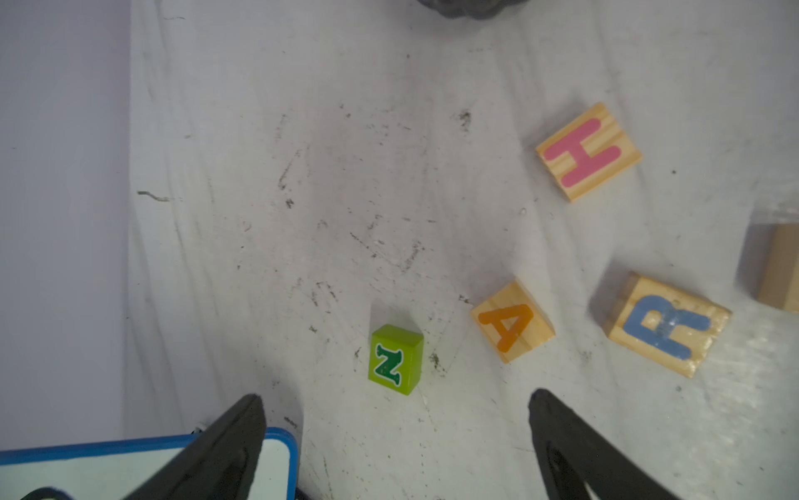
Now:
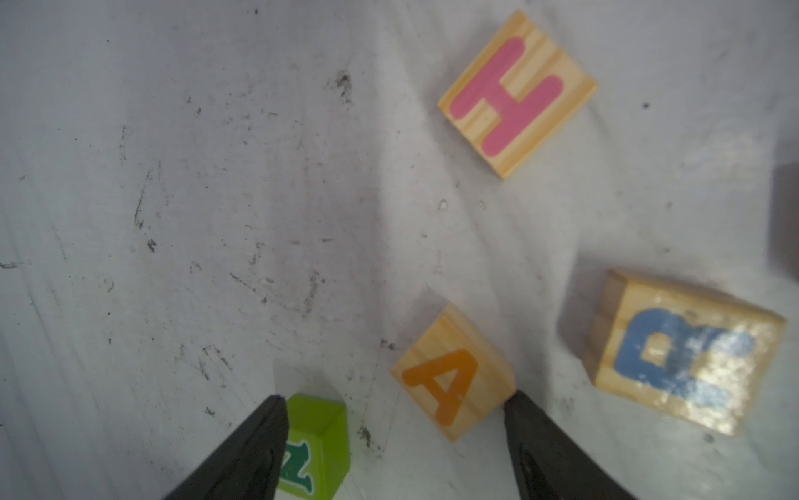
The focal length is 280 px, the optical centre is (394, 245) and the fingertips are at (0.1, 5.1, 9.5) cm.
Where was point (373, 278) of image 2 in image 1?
[461, 252]
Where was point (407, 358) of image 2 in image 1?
[484, 305]
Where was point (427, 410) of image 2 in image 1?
[491, 341]
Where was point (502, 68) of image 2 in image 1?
[583, 135]
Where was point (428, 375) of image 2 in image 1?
[497, 318]
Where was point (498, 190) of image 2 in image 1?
[564, 208]
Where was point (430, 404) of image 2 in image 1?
[495, 337]
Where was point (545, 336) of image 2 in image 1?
[579, 308]
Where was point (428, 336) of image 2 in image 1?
[501, 294]
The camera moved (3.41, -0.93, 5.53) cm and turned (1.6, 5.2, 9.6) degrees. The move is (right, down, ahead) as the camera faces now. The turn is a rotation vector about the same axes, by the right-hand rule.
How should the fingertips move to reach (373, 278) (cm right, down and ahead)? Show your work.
In image 1: (461, 252)
Lens distortion: small
With the camera's turn undone = (461, 252) rotated by (-1.6, -5.2, -9.6) degrees = (436, 251)
Shift in x = 436 - 373 = 63 px
Pixels from centre = 436 - 394 = 42 px
Depth = (focal length * move right - pixels from centre * move ahead) / shift = (280 * 3.41 - 42 * 5.53) / 63 = (954.8 - 232.26) / 63 = 722.54 / 63 = 11.5 cm
Right of the camera ≈ -0.9 cm
Down from the camera ≈ 1.2 cm
Offset = (right, down, depth) - fingertips = (-0.9, 1.2, 11.5) - (0.1, 5.1, 9.5) = (-1.0, -3.9, 2.0) cm
Between the fingers? no
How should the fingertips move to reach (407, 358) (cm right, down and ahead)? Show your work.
In image 1: (484, 305)
Lens distortion: small
With the camera's turn undone = (484, 305) rotated by (-1.6, -5.2, -9.6) degrees = (466, 298)
Shift in y = 298 - 358 = -60 px
Pixels from centre = 298 - 245 = 53 px
Depth = (focal length * move down - pixels from centre * move ahead) / shift = (280 * (-0.93) - 53 * 5.53) / (-60) = (-260.4 - 293.09) / (-60) = -553.49 / (-60) = 9.2 cm
Right of the camera ≈ 0.4 cm
Down from the camera ≈ 3.4 cm
Offset = (right, down, depth) - fingertips = (0.4, 3.4, 9.2) - (0.1, 5.1, 9.5) = (0.3, -1.7, -0.3) cm
Between the fingers? maybe
